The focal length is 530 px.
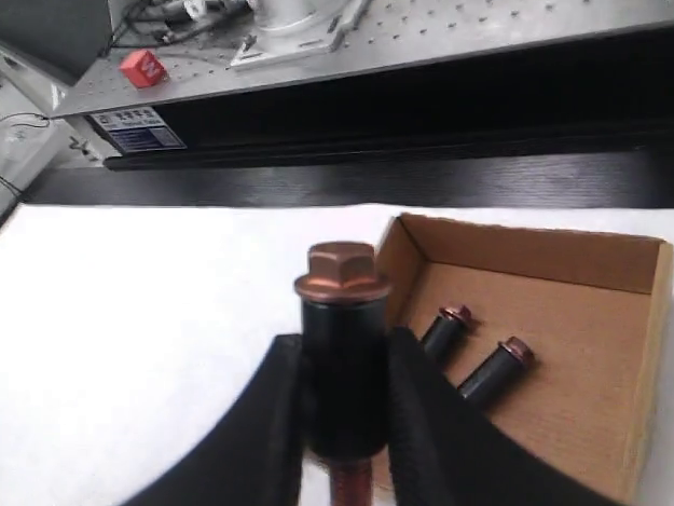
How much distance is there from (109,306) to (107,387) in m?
0.09

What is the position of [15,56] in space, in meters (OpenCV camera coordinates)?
(-0.761, -0.465, 1.246)

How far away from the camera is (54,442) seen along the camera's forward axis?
39.0 centimetres

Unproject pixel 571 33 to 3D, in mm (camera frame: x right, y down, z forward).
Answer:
(154, -144, 344)

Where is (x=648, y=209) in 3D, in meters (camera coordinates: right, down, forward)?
(0.177, -0.025, 0.301)

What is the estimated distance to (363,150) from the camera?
0.45 m

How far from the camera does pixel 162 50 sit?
668mm

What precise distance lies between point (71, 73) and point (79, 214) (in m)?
0.86

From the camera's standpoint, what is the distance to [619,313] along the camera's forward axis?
27.4 cm

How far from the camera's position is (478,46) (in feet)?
1.24

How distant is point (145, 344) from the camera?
1.359 feet

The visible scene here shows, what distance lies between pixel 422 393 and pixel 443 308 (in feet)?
0.71

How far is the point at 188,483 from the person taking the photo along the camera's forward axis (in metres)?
0.07

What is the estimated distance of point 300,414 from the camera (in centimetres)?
11.3

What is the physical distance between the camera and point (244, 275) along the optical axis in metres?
0.41

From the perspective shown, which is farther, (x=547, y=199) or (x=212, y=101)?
(x=212, y=101)

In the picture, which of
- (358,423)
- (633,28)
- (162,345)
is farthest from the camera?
(162,345)

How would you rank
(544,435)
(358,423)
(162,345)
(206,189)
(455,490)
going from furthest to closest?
(206,189), (162,345), (544,435), (358,423), (455,490)

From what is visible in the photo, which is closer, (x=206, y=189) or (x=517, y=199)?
(x=517, y=199)

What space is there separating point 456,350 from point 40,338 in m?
0.38

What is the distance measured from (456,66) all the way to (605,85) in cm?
10.2

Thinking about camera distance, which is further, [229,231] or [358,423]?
[229,231]

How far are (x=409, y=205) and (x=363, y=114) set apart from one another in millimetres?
116
